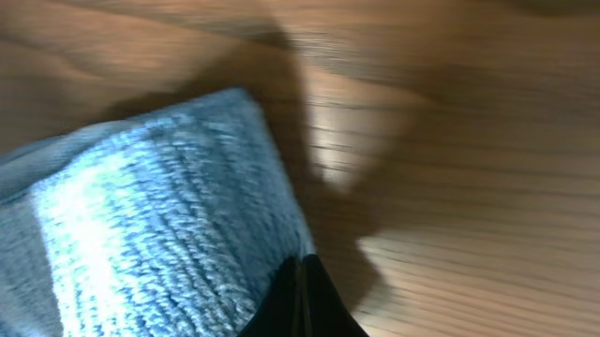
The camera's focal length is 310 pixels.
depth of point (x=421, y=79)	7 centimetres
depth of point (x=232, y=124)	9 centimetres
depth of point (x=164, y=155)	9 centimetres
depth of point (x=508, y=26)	6 centimetres
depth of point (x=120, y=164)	9 centimetres
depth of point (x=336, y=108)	8 centimetres
